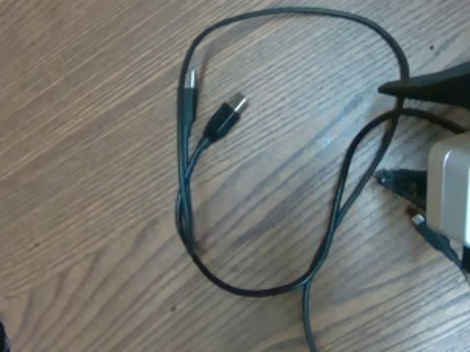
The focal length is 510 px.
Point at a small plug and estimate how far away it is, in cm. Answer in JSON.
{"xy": [224, 118], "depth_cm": 37.6}
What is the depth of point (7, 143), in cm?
40.9
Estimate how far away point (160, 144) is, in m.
0.389
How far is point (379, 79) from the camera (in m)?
0.368
